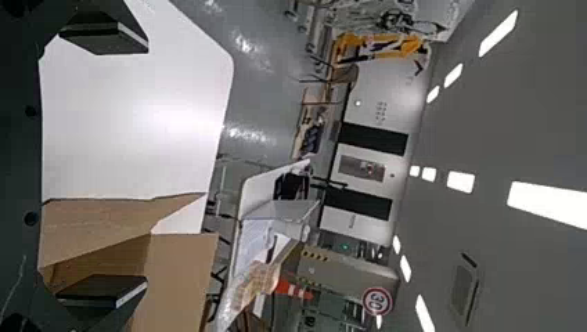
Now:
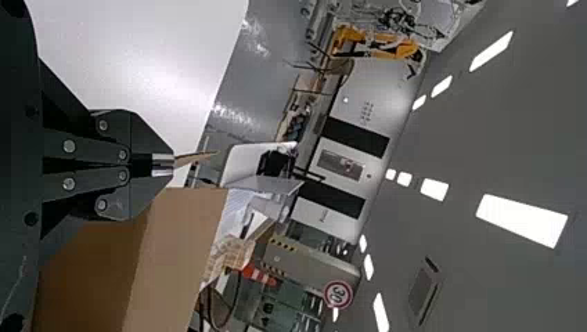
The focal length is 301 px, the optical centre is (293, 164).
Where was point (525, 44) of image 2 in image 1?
[534, 22]
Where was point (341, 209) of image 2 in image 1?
[369, 213]
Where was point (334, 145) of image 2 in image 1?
[352, 150]
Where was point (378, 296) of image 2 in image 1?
[419, 298]
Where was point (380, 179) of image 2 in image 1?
[404, 177]
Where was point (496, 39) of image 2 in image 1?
[502, 20]
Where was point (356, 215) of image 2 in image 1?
[385, 216]
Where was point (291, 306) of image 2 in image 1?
[333, 317]
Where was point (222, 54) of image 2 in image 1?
[216, 116]
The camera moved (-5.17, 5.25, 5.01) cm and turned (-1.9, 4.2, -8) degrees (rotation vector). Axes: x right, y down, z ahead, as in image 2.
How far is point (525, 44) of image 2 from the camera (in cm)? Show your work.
Match in image 1: (534, 22)
Lens distortion: small
With the camera's turn undone = (534, 22) rotated by (1.9, -4.2, 8) degrees = (520, 50)
Shift in y = 50 - 44 = 6 px, too small to triangulate
Depth ≈ 383.9 cm
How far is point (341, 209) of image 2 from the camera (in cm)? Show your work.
Match in image 1: (369, 213)
Lens distortion: small
With the camera's turn undone = (369, 213) rotated by (1.9, -4.2, 8) degrees = (339, 211)
Shift in x = 339 - 341 = -2 px, too small to triangulate
Depth ≈ 1066.3 cm
